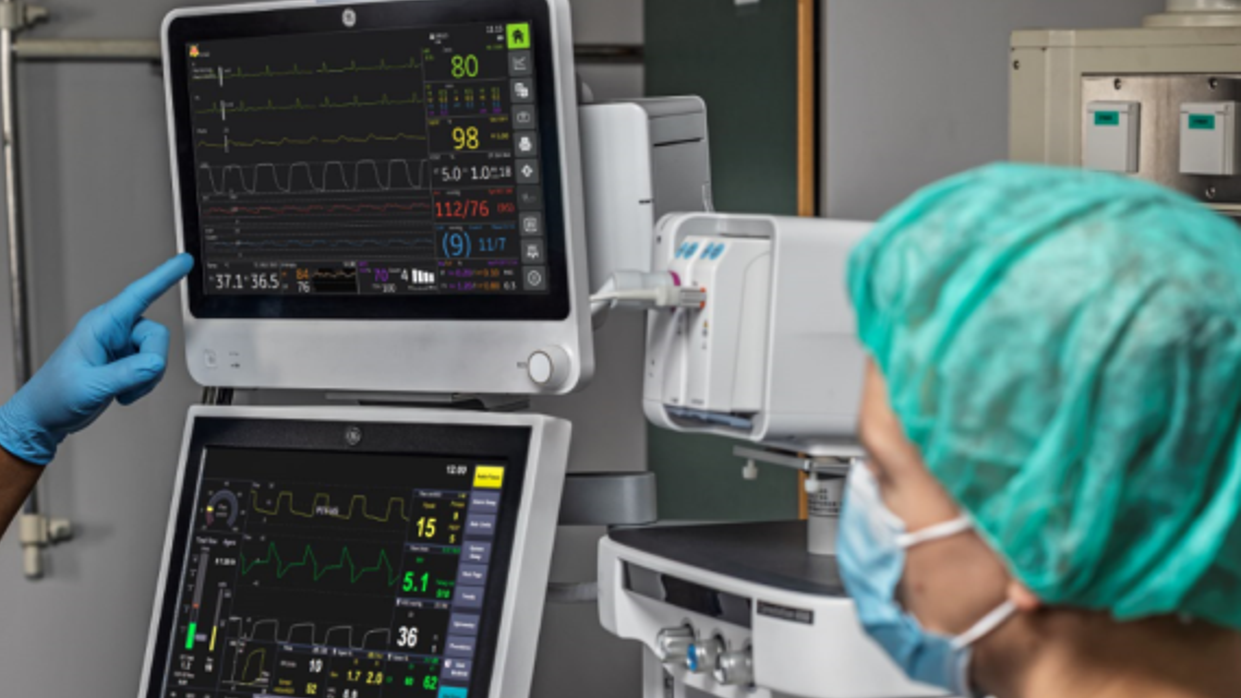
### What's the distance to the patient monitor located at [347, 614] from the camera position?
about 2.28 m

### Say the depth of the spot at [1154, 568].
about 1.50 m

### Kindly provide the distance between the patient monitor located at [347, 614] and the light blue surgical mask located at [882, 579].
about 0.75 m

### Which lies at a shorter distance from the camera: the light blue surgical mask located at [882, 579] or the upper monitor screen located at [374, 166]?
the light blue surgical mask

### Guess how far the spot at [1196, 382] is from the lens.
about 1.48 m

